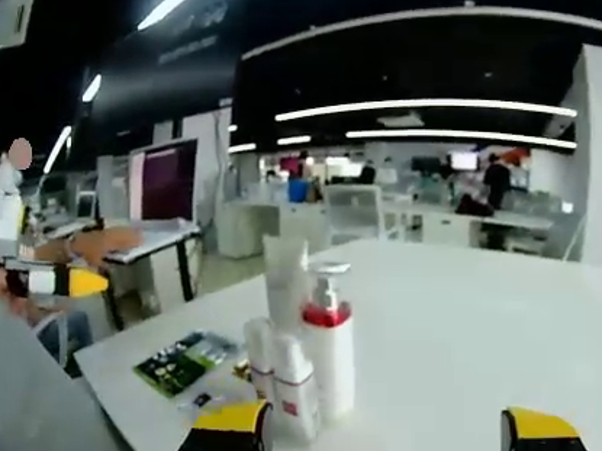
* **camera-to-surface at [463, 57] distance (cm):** 313
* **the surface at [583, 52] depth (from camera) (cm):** 163
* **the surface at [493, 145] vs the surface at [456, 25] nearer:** surface at [456, 25]
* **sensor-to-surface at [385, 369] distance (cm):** 37
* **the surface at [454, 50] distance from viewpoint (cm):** 302
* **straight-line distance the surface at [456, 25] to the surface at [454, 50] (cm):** 57
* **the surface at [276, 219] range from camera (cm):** 414
